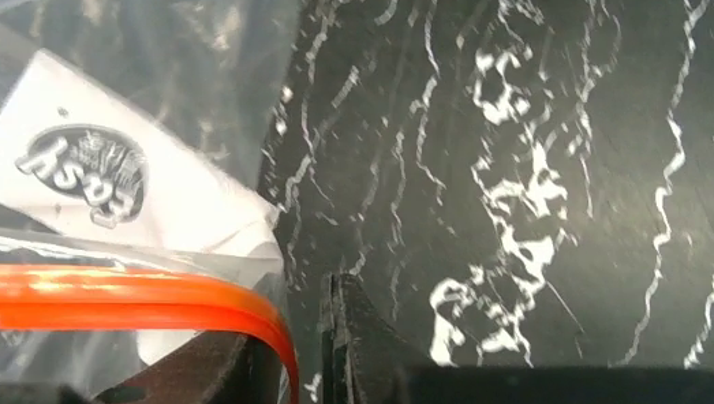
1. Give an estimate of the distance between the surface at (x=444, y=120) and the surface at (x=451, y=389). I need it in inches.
12.7 in.
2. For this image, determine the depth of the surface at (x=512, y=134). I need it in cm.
33.4 cm.
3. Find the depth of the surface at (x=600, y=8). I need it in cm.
32.7 cm.
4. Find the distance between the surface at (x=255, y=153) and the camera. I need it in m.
0.384 m.
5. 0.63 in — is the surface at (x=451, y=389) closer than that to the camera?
No.
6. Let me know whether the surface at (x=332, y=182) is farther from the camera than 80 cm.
No.
